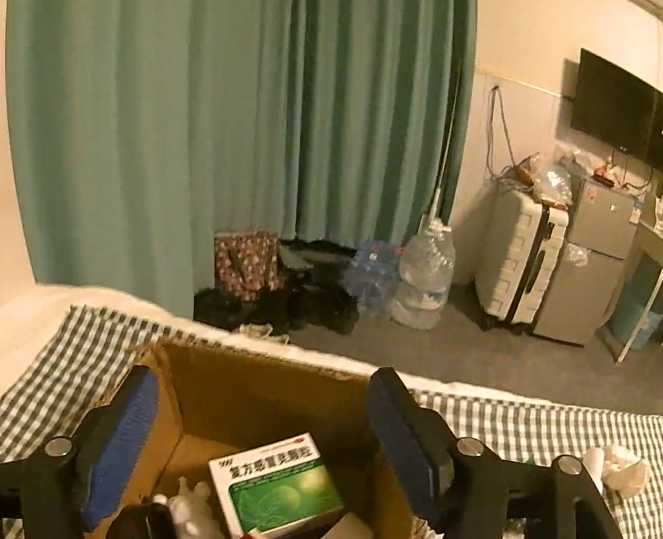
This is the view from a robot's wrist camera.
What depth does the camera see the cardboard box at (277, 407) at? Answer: 31.0 cm
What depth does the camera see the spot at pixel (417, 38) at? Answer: 159.1 cm
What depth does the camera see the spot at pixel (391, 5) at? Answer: 154.7 cm
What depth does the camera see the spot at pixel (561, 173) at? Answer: 149.9 cm
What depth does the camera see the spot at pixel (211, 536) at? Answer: 24.6 cm
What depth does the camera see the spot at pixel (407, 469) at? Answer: 8.6 cm
